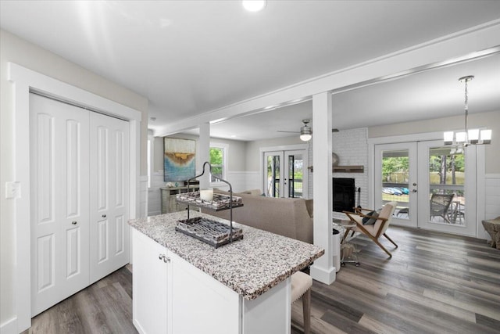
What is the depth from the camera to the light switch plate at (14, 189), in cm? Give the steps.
Edges: (13, 181), (13, 198)
Physical size across the line of sight ≈ 14.0 cm
Apparent size = 198 - 181 = 17 px
Focal length ≈ 210 px
Distance = focal length * physical size / apparent size = 210 * 14.0 / 17 = 172.9 cm
